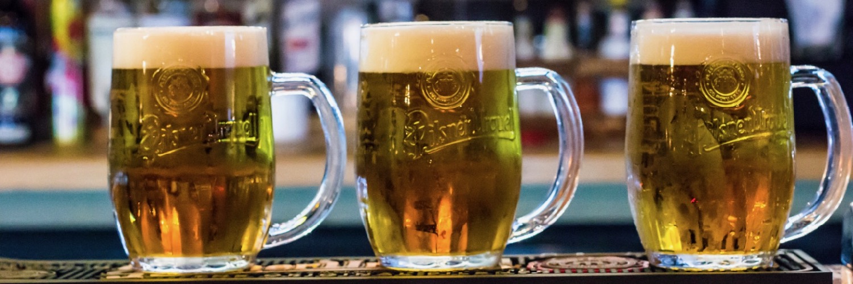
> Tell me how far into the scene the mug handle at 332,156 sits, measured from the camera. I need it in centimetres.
98.7
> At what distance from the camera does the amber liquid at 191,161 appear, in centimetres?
93.2
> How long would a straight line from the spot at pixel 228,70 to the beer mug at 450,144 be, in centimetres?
14.0
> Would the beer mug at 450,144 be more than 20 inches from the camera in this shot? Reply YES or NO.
YES
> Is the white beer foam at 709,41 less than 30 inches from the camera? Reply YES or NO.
NO
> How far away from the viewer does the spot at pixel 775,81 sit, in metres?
0.947
